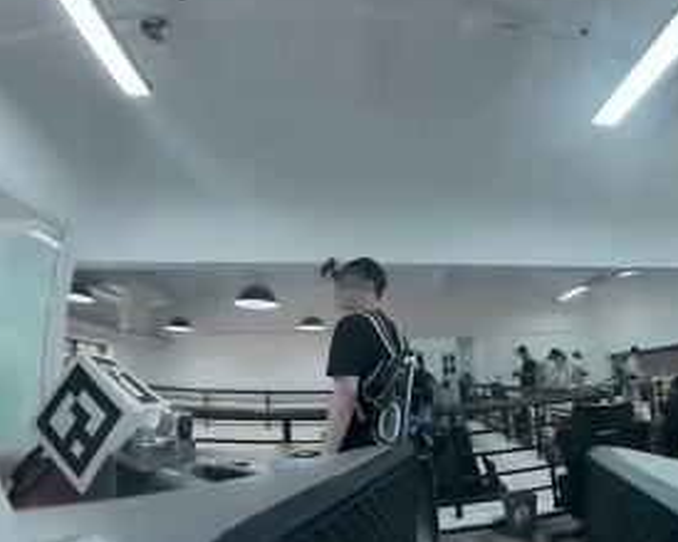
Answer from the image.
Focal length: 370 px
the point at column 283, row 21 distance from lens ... 105.0 in
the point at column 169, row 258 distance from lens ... 127.0 in
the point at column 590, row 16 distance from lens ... 74.4 in
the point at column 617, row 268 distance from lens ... 105.1 in
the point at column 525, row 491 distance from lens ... 88.4 in
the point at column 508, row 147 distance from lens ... 121.9 in
